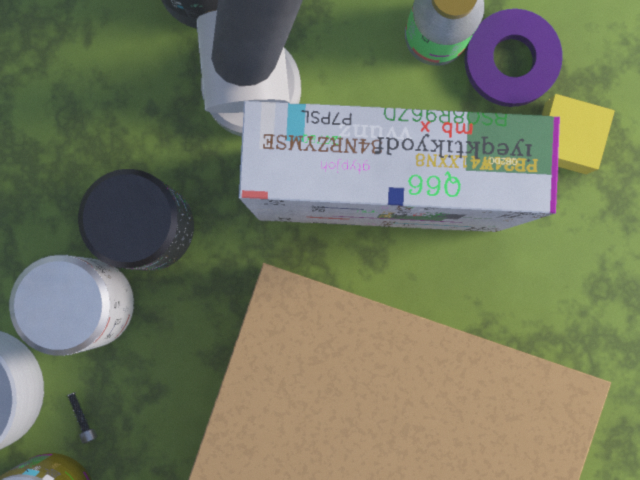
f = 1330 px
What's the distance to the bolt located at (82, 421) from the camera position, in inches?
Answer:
About 38.6 inches.
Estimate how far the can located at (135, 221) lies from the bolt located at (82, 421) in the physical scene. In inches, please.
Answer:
About 7.4 inches.
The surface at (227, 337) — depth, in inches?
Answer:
About 39.1 inches.
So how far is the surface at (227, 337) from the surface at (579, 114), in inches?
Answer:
About 12.0 inches.
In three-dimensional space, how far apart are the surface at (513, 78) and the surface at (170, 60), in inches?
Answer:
About 10.1 inches.
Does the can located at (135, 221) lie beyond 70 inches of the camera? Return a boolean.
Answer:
False
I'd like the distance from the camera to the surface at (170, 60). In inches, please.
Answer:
About 39.4 inches.
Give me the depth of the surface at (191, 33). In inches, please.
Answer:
About 39.4 inches.
